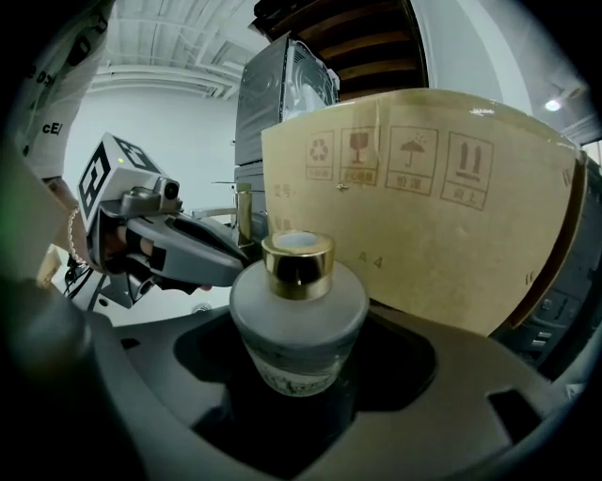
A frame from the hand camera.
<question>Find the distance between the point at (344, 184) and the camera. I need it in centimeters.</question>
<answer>18.0 centimeters</answer>
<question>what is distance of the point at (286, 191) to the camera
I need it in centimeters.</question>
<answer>26.2 centimeters</answer>
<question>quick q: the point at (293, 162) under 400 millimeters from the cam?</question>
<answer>Yep</answer>
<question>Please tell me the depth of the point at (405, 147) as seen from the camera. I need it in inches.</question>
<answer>4.5 inches</answer>
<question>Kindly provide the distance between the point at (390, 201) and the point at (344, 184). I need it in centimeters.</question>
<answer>6.3 centimeters</answer>
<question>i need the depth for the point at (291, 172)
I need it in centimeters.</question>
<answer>23.8 centimeters</answer>
